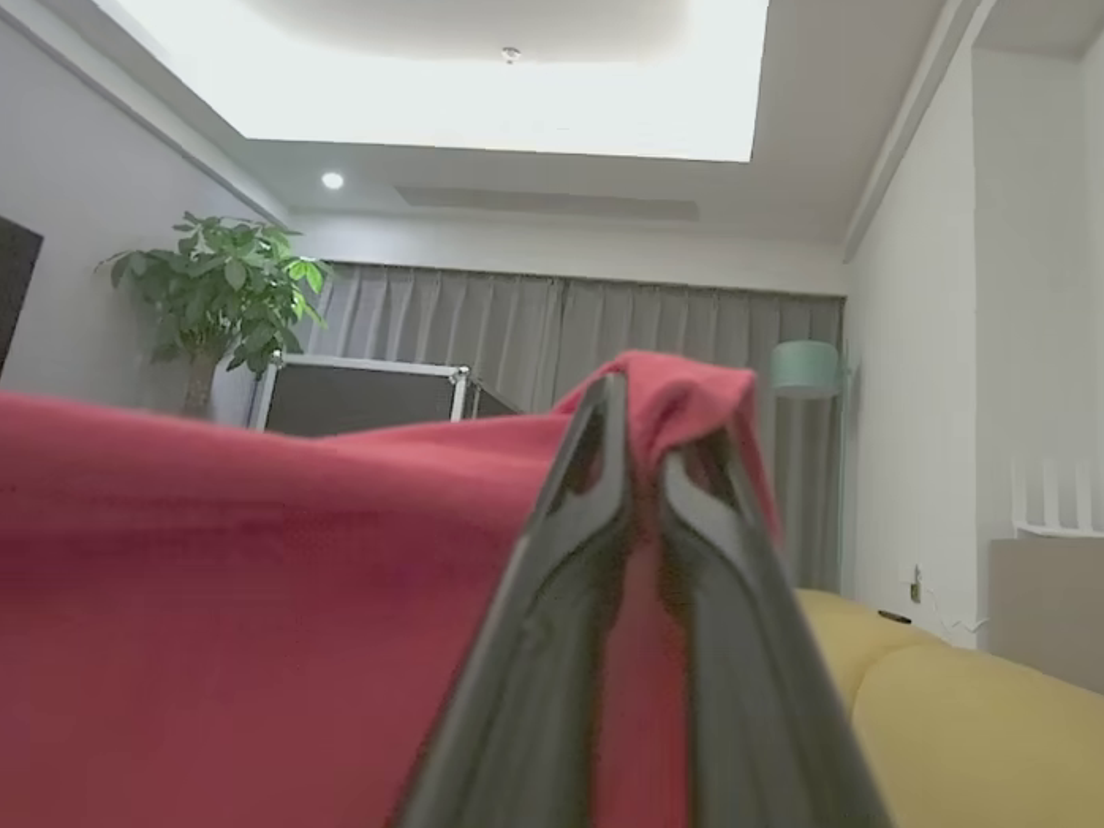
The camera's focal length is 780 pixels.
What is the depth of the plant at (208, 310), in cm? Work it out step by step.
Real size: about 69.9 cm
Opposite edges: (155, 341), (302, 256)
Size in pixels = sqrt((302 - 155)^2 + (341 - 256)^2) = 170 px
Distance from the camera = focal length * real size / size in pixels = 780 * 69.9 / 170 = 320.7 cm
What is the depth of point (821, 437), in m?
3.683
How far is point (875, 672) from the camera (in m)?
1.425
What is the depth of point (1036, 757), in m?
0.738
